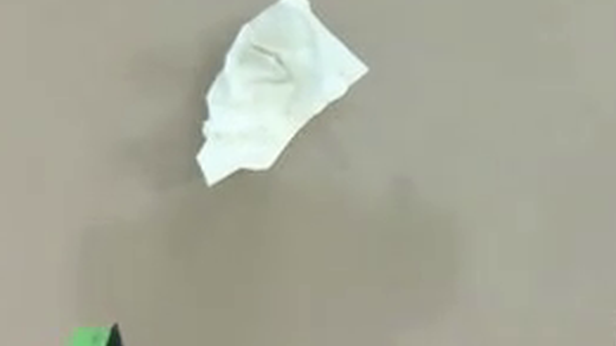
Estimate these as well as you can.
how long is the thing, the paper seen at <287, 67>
7.2 cm
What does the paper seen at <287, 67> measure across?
4.1 cm
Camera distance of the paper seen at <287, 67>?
34.9 cm
